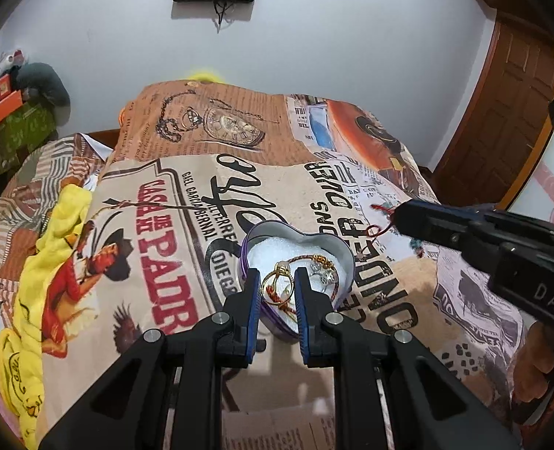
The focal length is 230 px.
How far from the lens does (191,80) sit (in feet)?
1.646

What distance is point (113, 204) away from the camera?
22.8 centimetres

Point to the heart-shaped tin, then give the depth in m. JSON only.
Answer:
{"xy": [345, 255], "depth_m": 0.204}

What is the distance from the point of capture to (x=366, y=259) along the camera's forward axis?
0.791ft

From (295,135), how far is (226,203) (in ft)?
1.174

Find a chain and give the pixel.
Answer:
(316, 265)

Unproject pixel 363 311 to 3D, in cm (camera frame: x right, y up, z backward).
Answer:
(8.0, -8.0, -18.8)

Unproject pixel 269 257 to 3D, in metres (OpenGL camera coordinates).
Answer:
(-0.006, -0.028, -0.194)

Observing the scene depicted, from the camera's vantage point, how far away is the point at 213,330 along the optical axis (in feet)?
0.240

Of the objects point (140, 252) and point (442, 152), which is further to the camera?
point (442, 152)

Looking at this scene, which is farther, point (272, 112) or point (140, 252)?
point (272, 112)

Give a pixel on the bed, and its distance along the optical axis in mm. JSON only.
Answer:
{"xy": [138, 286], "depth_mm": 160}

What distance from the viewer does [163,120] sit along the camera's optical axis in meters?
0.361

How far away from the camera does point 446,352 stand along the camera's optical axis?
14.3cm

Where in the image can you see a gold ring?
(276, 287)

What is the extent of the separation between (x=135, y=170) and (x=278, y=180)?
0.737ft

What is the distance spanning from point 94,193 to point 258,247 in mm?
261

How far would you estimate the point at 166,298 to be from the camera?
0.163m

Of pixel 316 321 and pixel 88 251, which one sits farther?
pixel 88 251

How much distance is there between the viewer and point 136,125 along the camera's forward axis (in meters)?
0.347

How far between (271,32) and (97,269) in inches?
50.53
